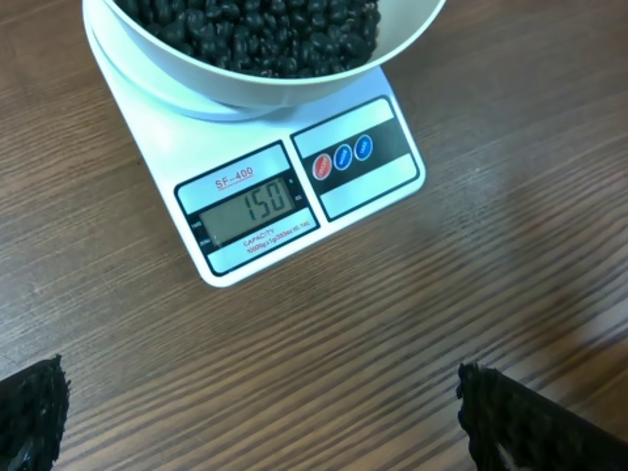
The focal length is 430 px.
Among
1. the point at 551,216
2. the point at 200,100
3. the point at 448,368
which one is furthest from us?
the point at 551,216

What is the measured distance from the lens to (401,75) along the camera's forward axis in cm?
29.4

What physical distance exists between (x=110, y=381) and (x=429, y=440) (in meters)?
0.20

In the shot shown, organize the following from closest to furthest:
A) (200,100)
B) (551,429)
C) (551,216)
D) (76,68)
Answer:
1. (551,429)
2. (200,100)
3. (76,68)
4. (551,216)

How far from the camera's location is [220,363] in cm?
24.2

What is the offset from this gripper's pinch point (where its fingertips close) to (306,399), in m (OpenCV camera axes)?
(0.005, 0.064, 0.158)

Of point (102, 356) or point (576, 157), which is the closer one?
point (102, 356)

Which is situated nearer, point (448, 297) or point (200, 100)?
point (200, 100)

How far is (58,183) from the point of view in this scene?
22.9cm

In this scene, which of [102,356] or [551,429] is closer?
[551,429]

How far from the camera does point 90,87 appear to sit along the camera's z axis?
0.24 meters

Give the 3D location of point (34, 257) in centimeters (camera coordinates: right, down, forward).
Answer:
(-15.5, 1.2, 22.1)

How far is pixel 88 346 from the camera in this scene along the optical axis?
224mm

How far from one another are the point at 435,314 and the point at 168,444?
0.18 m

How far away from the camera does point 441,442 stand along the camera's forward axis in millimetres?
272

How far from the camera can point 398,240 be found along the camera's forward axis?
11.01 inches

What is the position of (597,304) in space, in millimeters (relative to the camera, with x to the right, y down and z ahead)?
(196, 48, 314)

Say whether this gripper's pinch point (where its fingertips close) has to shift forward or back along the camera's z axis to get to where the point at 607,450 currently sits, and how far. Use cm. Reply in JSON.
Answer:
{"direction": "back", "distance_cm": 3.0}

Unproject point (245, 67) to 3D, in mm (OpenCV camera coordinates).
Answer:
(-34, -82, 205)

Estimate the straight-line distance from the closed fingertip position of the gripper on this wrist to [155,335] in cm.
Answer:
16.3

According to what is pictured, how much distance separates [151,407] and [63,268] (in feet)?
0.30

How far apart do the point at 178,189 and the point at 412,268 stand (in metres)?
0.15

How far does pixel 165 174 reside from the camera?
0.22 meters

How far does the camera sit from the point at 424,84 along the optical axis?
11.73 inches

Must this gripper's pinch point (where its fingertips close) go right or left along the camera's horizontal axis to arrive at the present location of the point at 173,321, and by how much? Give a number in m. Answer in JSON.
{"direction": "left", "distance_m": 0.071}

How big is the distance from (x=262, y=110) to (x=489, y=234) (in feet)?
0.57

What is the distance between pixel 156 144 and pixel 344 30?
0.12 meters
